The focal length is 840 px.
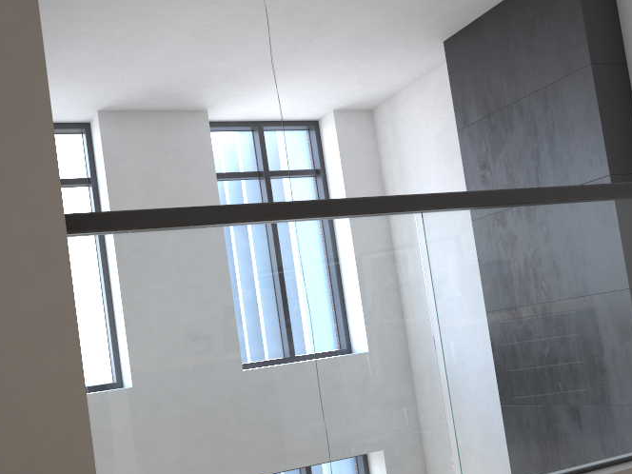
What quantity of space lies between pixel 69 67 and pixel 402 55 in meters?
2.66

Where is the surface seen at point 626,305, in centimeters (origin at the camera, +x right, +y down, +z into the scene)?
(102, 22, 276)

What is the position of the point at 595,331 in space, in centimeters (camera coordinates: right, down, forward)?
(90, 30, 269)

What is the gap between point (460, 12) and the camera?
634 cm

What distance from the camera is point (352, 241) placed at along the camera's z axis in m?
2.37

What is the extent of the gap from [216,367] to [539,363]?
104cm

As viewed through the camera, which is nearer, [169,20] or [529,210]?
[529,210]

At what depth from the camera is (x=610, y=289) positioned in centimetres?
275

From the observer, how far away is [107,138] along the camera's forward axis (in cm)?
738

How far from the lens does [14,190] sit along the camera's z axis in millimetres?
1914

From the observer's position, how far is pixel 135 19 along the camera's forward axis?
5.65 m

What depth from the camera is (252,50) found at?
6.51m

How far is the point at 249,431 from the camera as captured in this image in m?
2.14

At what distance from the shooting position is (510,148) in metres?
6.24

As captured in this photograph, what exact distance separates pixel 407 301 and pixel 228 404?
24.1 inches

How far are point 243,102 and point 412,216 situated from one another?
5488mm

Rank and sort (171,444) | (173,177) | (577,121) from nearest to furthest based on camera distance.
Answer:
(171,444) → (577,121) → (173,177)

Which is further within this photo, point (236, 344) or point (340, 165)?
point (340, 165)

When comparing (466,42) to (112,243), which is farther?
(466,42)

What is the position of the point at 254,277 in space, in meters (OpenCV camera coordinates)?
(-0.16, 0.11, 2.22)

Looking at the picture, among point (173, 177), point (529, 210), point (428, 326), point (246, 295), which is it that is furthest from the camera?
point (173, 177)

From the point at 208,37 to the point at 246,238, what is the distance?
165 inches

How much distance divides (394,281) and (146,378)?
761mm
